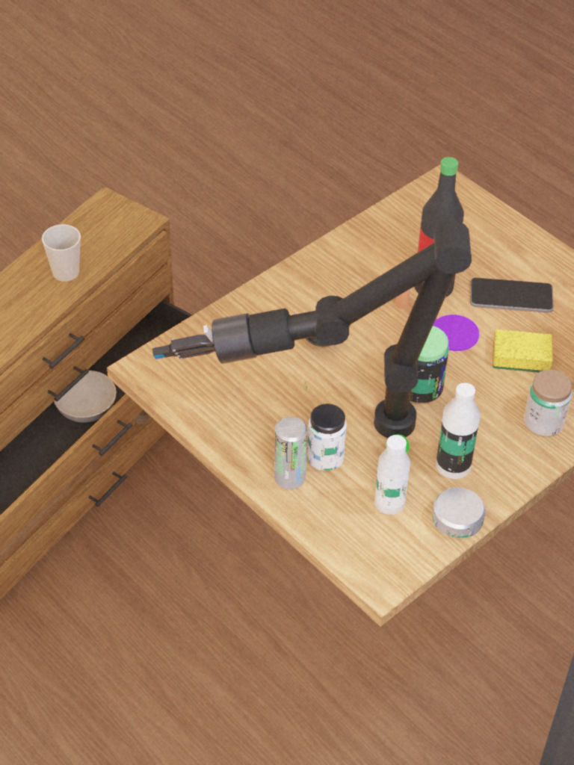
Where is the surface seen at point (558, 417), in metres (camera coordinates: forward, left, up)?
(2.508, -0.465, -0.061)

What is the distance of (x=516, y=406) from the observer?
8.502 feet

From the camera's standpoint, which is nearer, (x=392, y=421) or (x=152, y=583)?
(x=392, y=421)

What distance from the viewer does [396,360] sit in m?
2.415

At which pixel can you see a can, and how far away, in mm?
(290, 453), 2382 mm

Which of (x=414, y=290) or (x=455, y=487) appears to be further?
(x=414, y=290)

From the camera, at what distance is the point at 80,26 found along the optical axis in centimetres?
490.1

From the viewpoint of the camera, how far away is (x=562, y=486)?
363.8 centimetres

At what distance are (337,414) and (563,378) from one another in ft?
1.313

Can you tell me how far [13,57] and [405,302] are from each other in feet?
8.194

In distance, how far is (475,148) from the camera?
4.511m

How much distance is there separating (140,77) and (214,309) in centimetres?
218.2

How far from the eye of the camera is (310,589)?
3.423 metres

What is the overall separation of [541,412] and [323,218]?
1.891 metres

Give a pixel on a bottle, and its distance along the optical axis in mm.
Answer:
(392, 477), 2354 mm

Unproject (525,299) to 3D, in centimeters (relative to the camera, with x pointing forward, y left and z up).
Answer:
(275.7, -44.8, 15.5)

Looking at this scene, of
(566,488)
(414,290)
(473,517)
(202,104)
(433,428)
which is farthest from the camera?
(202,104)

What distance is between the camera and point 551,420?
2.508 m

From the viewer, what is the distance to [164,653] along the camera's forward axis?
3302 millimetres
